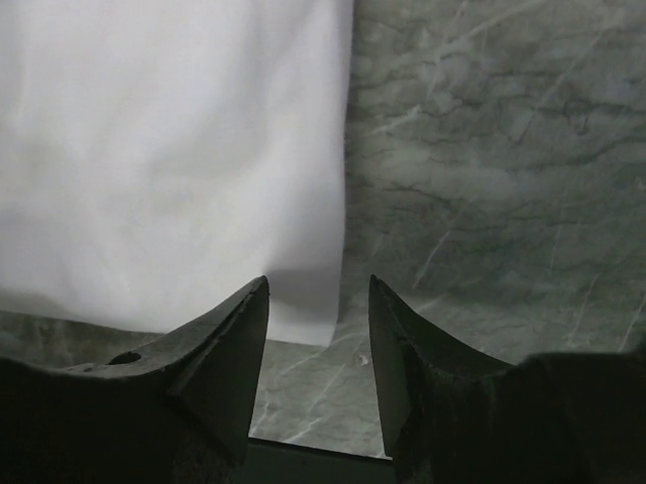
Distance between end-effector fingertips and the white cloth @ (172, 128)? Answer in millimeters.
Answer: 75
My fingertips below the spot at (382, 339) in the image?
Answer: no
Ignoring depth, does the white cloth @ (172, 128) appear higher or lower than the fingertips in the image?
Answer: higher
